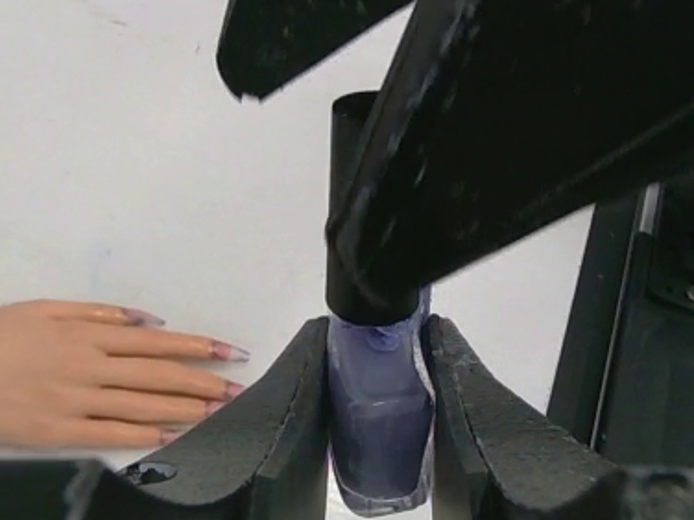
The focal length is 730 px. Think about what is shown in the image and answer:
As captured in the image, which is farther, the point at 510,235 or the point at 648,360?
the point at 648,360

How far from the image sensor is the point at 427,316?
0.138m

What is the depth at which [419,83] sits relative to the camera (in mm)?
73

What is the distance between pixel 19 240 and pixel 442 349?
16.27 inches

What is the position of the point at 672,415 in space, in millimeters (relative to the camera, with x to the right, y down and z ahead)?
(214, 102, 463)

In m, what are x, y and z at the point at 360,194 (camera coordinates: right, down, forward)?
(0.002, -0.008, 0.083)

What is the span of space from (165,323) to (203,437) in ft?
1.247

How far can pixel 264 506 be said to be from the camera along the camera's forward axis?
0.235 ft

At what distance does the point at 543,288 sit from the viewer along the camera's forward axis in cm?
51.3

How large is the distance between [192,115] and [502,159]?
0.503m

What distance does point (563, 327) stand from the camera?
0.498 metres

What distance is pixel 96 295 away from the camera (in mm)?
459

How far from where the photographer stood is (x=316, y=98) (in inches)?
22.90

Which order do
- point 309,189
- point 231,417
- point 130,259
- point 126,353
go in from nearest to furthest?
point 231,417 < point 126,353 < point 130,259 < point 309,189

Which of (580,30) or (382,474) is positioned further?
(382,474)

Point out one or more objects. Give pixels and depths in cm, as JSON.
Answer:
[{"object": "small dark purple bottle", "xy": [381, 443], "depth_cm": 12.1}]

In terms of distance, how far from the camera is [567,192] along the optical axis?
3.28 inches

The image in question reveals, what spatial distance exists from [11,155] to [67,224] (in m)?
0.071
